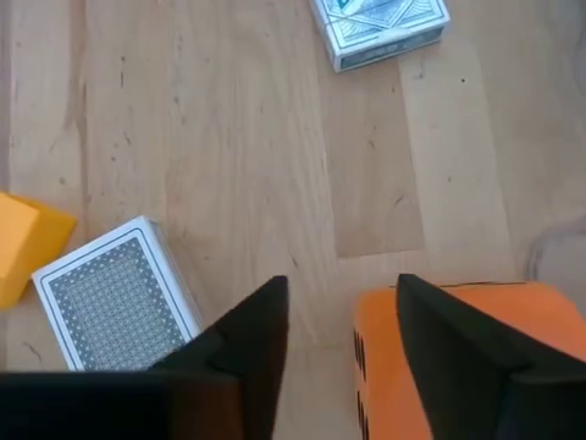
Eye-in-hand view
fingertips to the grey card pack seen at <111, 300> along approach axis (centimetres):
7
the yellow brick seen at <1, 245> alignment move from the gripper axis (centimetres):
left: 16, down: 2
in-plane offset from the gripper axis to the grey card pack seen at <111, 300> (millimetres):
left: 107, down: 50
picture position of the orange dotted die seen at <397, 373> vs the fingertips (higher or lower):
lower
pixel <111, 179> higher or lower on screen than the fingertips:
higher
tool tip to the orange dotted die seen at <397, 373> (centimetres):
4
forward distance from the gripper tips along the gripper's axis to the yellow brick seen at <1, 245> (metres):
0.08
